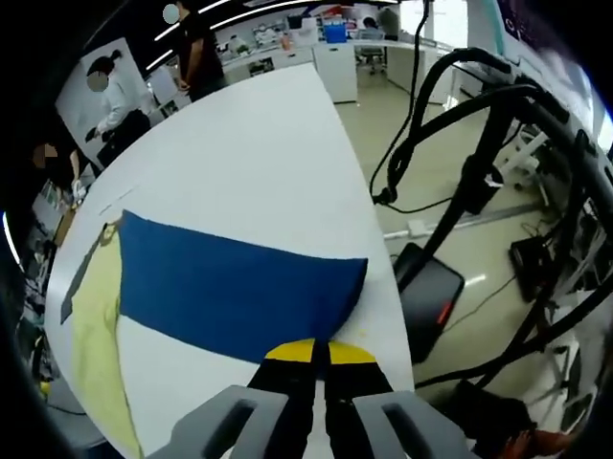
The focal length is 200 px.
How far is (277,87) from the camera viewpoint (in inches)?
16.20

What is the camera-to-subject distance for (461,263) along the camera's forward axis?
877 millimetres

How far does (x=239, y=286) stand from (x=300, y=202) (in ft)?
0.327

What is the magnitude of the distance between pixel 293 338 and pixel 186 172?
0.319 m

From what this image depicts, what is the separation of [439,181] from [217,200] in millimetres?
1434

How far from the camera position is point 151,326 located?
6.22 inches

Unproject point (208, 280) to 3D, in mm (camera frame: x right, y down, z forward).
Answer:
(-99, 33, 166)

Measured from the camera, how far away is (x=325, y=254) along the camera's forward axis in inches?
6.63

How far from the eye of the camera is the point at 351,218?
0.594ft

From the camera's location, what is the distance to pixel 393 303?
141 mm

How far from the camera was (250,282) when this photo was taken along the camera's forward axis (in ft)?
0.512

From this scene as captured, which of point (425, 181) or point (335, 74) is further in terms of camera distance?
point (335, 74)

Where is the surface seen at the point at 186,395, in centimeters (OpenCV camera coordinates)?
(-12.2, 14.1, 12.1)

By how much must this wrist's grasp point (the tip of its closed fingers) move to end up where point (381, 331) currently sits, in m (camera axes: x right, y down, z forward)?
(0.036, 0.007, 0.005)

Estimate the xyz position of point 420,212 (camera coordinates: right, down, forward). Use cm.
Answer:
(61.7, -19.3, 107.8)

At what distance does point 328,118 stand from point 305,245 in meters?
0.228

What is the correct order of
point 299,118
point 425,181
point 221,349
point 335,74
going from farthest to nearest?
point 335,74, point 425,181, point 299,118, point 221,349

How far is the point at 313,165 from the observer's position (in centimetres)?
22.3

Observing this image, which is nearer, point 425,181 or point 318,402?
point 318,402

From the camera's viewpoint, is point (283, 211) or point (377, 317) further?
point (283, 211)

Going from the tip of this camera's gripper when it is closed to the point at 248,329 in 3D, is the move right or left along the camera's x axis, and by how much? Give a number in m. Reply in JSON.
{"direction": "left", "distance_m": 0.063}

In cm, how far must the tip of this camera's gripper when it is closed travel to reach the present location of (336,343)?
2.5

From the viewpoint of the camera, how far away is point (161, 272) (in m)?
0.185

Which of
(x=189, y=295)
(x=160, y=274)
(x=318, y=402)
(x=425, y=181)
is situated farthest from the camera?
(x=425, y=181)

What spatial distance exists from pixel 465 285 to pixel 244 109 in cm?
115.4

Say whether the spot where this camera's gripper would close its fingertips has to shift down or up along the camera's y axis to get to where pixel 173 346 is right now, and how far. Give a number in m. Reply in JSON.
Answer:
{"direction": "down", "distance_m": 0.045}

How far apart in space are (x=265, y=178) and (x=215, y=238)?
91mm
